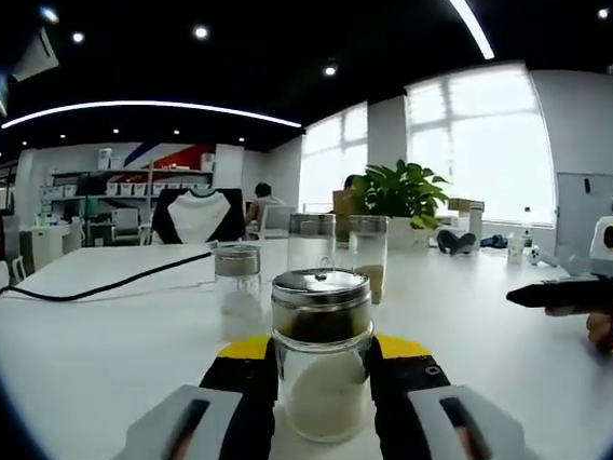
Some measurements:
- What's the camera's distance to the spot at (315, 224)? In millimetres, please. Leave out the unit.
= 229
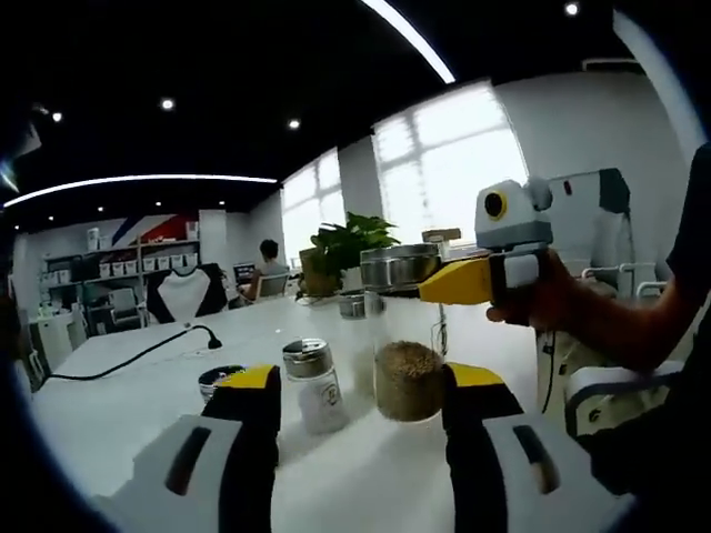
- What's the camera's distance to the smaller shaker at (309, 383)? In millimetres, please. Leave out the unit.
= 175
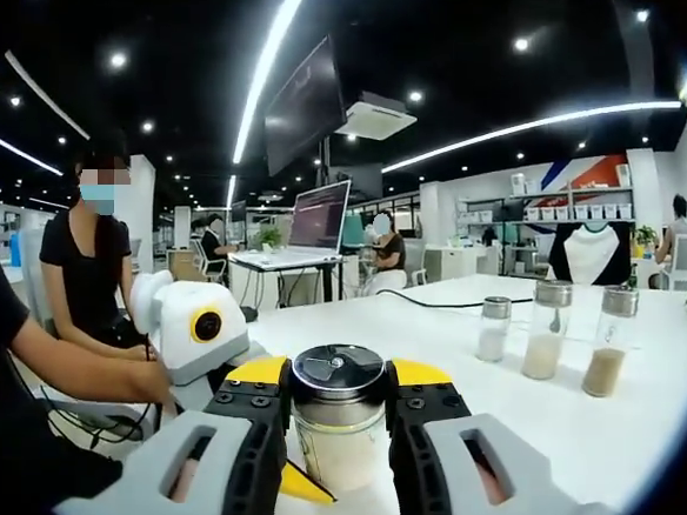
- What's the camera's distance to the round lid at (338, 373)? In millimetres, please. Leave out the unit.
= 99
